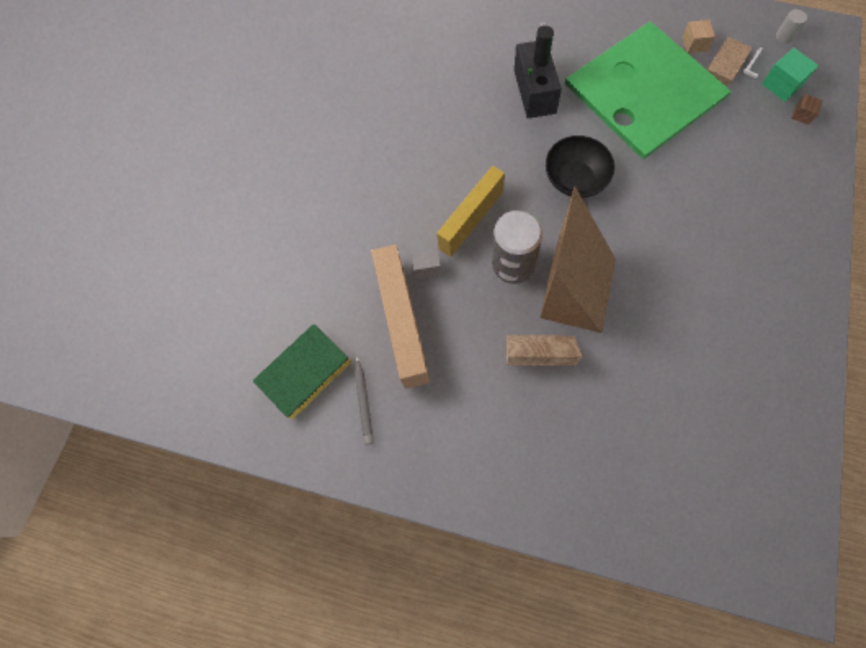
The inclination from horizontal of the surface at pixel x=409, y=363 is 0°.
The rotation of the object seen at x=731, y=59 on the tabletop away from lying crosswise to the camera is 55°.
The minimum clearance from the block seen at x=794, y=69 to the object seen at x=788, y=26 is 6 centimeters.
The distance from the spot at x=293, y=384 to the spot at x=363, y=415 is 11 centimeters.
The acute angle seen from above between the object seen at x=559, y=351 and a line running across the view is 2°.
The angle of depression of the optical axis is 73°.
